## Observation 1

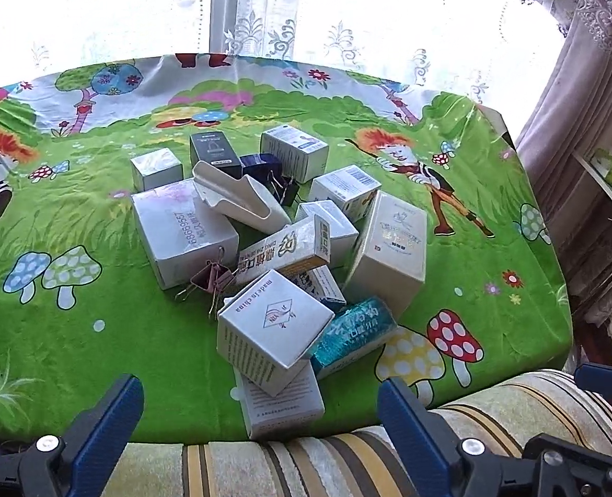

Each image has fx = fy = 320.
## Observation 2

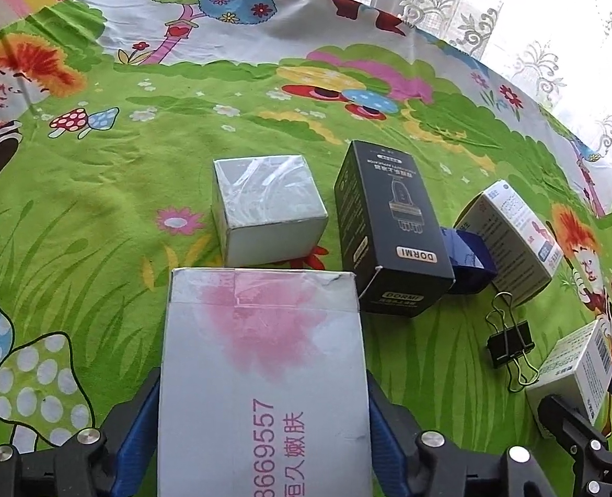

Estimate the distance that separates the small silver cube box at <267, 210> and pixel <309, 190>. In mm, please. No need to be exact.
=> Approximately 22 millimetres.
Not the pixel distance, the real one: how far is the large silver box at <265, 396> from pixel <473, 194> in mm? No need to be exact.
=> Straight line: 230 millimetres.
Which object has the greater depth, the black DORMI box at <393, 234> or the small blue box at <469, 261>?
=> Looks like the small blue box.
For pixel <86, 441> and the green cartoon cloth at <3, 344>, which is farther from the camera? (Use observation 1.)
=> It's the green cartoon cloth at <3, 344>.
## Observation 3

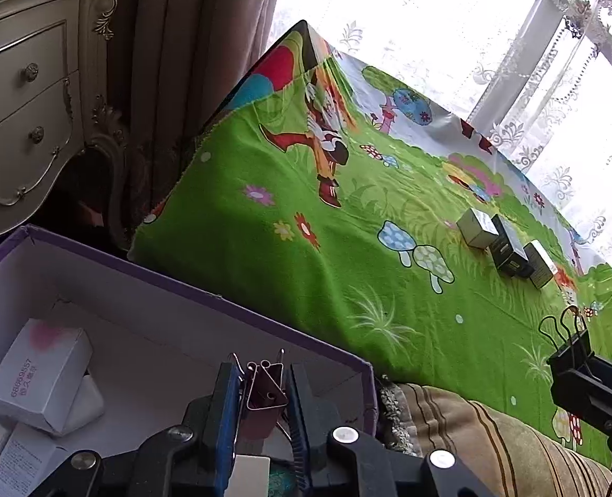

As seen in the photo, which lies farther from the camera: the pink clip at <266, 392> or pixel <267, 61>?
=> Pixel <267, 61>, it's more distant.
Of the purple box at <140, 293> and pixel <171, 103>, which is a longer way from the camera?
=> The more distant is pixel <171, 103>.
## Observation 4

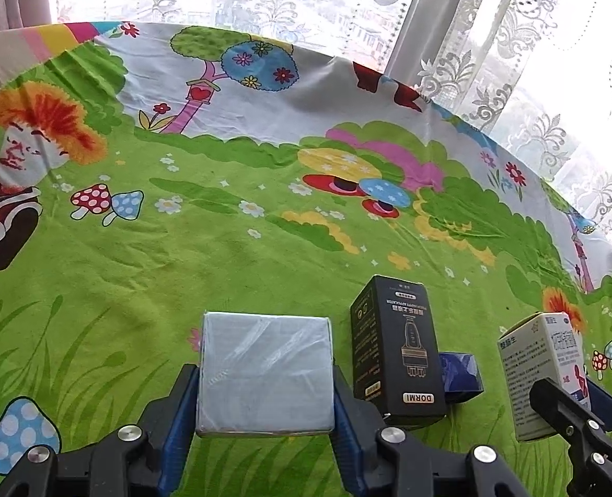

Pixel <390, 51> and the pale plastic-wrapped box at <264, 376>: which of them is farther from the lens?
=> Pixel <390, 51> is deeper.
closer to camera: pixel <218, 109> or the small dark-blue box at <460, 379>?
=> The small dark-blue box at <460, 379> is nearer the lens.
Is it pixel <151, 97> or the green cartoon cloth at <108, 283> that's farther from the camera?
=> Pixel <151, 97> is deeper.
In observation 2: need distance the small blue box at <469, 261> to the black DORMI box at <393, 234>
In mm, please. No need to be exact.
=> It comes to 56 millimetres.
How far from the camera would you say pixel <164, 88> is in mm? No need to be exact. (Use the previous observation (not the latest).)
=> Roughly 531 millimetres from the viewpoint.
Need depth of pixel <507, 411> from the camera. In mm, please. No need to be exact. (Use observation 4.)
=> 194 millimetres from the camera.
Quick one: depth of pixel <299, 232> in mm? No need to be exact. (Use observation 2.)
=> Somewhere near 135 millimetres.
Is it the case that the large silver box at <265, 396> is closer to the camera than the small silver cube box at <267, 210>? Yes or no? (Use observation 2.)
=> yes
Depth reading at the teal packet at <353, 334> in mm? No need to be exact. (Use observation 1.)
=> 204 millimetres from the camera.
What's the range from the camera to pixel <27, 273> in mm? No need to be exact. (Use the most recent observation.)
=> 152 millimetres from the camera.
